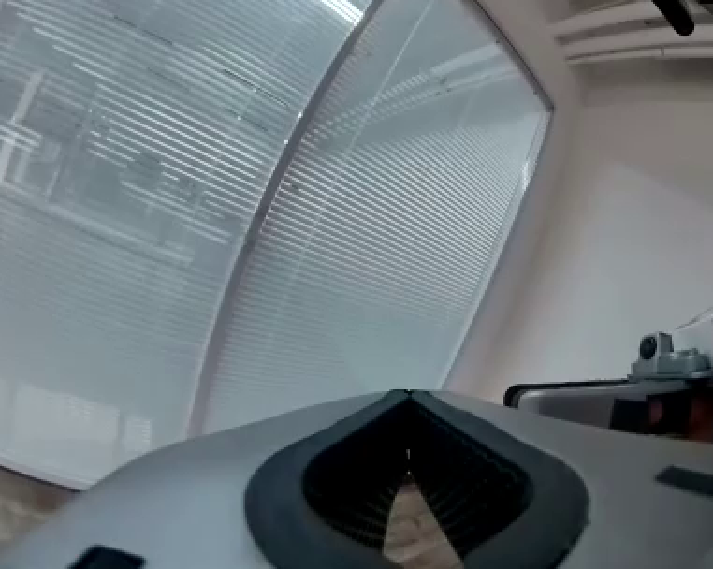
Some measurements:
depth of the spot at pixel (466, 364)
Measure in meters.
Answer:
about 1.503 meters
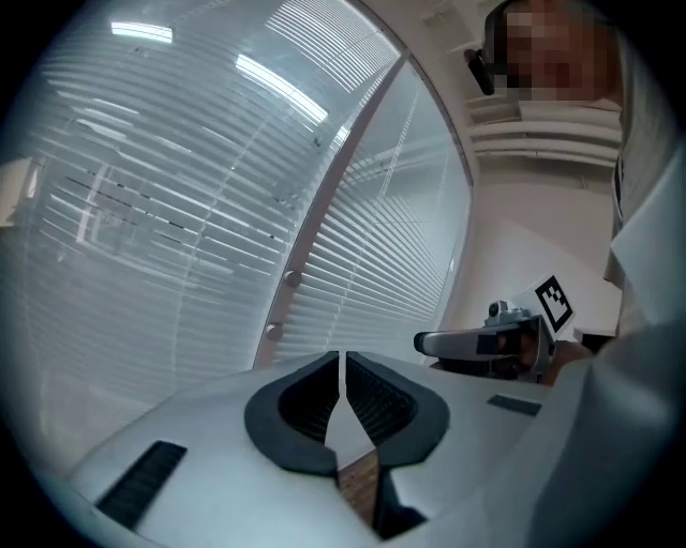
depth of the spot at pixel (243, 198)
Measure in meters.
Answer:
about 0.229 meters
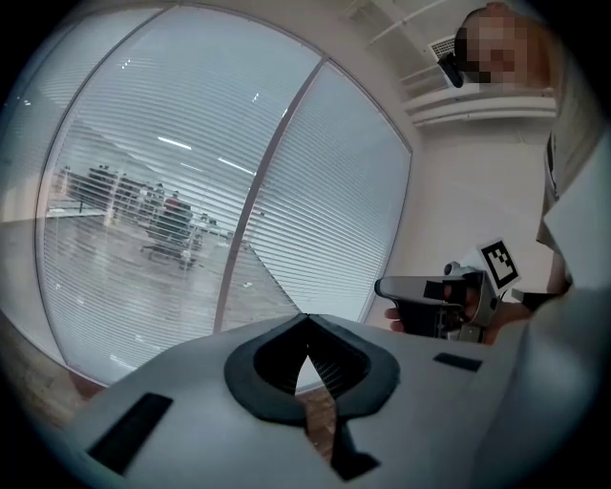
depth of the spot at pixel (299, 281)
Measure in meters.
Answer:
about 0.741 meters
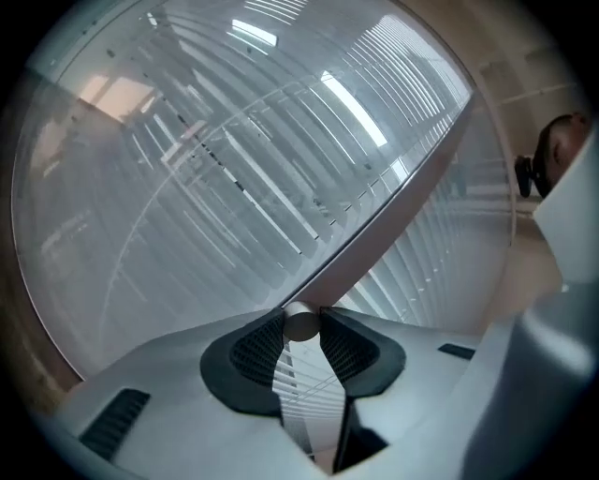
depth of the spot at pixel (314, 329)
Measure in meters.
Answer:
about 0.095 meters
